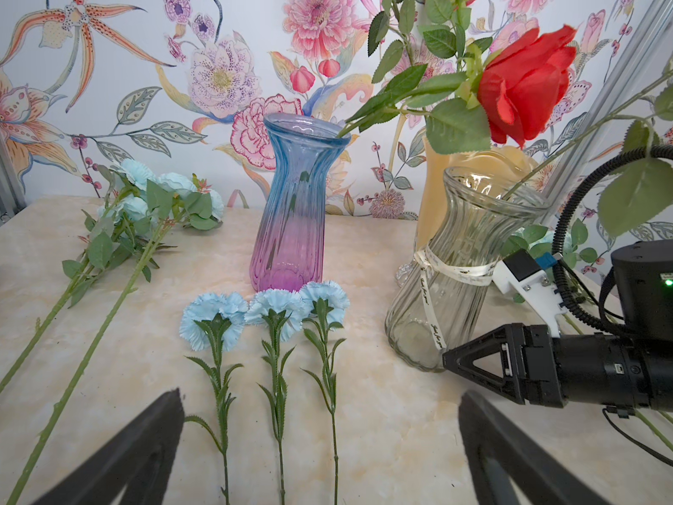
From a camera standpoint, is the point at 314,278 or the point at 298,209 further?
the point at 314,278

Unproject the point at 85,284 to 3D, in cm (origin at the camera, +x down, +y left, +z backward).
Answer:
(3.5, 30.0, -32.6)

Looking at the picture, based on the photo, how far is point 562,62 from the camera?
0.599 ft

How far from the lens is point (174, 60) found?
1.446ft

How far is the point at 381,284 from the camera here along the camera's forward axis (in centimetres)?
48.7

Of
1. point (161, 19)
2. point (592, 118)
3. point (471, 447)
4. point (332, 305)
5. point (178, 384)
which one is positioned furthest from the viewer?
point (592, 118)

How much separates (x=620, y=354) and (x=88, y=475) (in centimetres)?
33.4

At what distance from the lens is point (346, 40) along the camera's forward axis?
0.494 m

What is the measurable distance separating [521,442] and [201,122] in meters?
0.575

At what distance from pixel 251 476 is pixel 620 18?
98.6cm

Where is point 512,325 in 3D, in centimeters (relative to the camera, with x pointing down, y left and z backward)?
(6.2, -16.1, -27.3)

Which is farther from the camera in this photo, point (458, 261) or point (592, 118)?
point (592, 118)

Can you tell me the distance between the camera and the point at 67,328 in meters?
0.298

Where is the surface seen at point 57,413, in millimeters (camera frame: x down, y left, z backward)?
(114, 212, -207)

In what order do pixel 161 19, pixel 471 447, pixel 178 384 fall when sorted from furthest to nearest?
pixel 161 19
pixel 178 384
pixel 471 447

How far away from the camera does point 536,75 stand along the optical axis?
0.607 feet

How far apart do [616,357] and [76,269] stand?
53.0 centimetres

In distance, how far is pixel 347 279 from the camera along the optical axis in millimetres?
478

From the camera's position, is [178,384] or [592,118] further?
[592,118]

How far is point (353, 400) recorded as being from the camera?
1.019ft

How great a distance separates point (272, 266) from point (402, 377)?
201 mm

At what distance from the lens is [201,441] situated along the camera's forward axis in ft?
0.807

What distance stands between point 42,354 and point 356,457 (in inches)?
12.67
